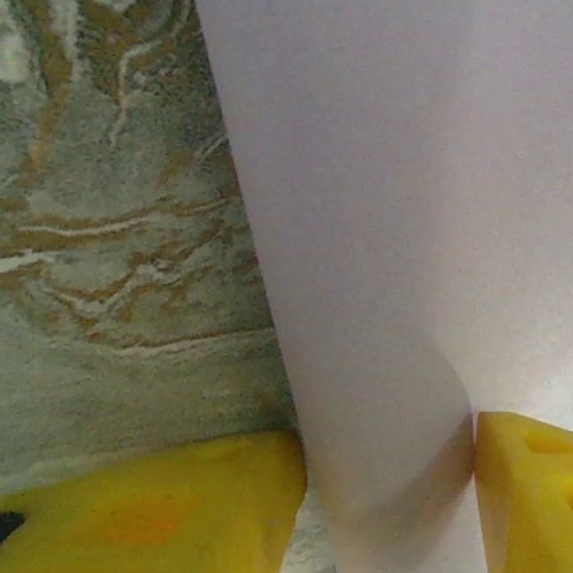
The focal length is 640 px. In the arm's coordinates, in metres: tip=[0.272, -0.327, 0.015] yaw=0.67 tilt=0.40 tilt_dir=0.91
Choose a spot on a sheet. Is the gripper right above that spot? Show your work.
Sheet: pixel (517, 146)
Going straight down, the gripper lands at: (371, 449)
Offset right in the picture ≈ 0.022 m
Offset up in the picture ≈ 0.044 m
Picture right, in the arm's axes = (cos(yaw), sin(yaw)) = (cos(0.67), sin(0.67)) = (0.784, 0.621)
Picture up, in the arm's axes = (-sin(yaw), cos(yaw)) = (-0.621, 0.784)
Move = offset right · picture right + offset up · picture up = 0.022 · (0.784, 0.621) + 0.044 · (-0.621, 0.784) = (-0.010, 0.048) m
Goal = tip + move = (0.272, -0.327) + (-0.010, 0.048) = (0.262, -0.279) m
Distance to move = √((-0.010)² + 0.048²) = 0.049 m
Lined up (within 0.02 m)? 0.049 ≥ 0.02, so no
